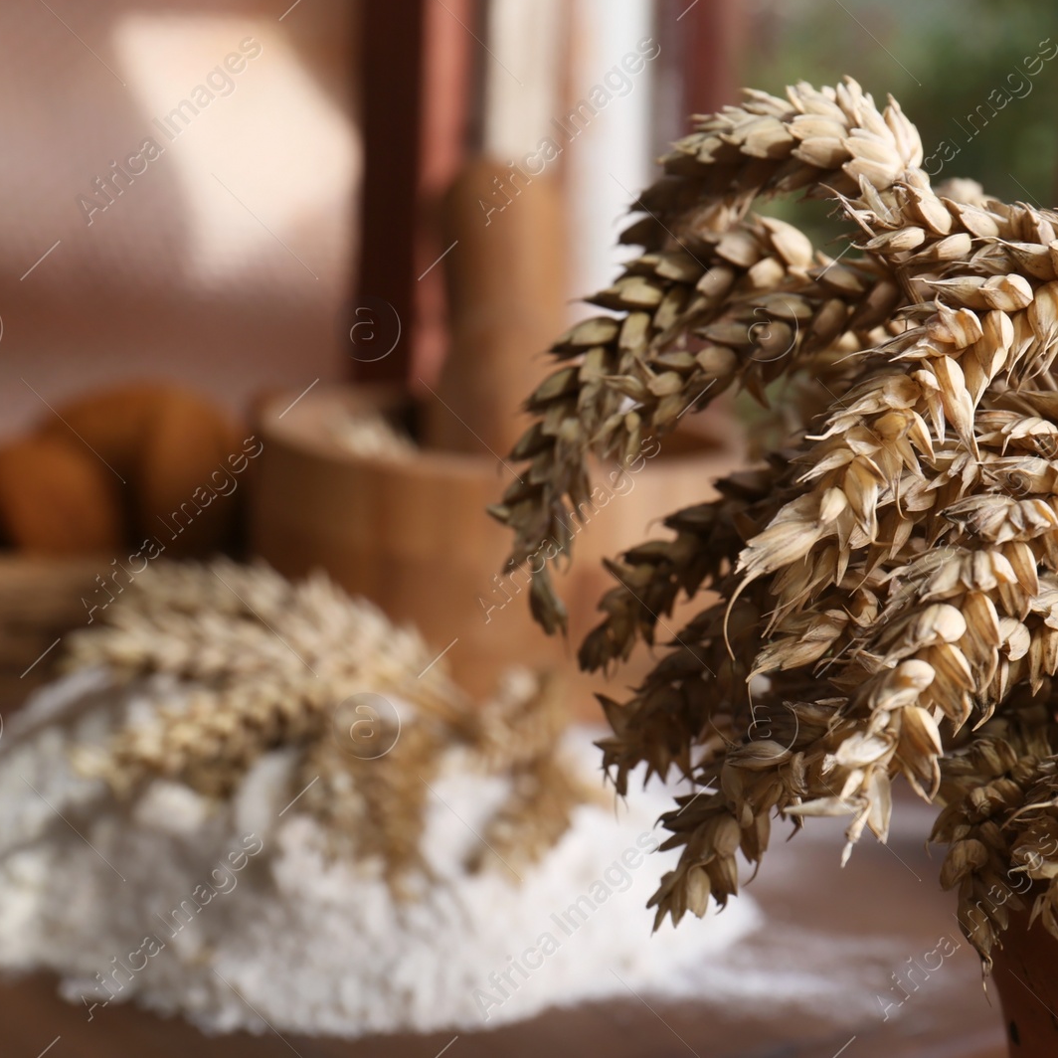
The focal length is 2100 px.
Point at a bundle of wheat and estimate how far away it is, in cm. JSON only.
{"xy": [319, 708], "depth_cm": 56.5}
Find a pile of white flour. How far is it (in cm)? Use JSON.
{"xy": [273, 895], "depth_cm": 53.7}
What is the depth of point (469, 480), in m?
0.627
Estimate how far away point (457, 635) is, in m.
0.647
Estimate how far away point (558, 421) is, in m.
0.391
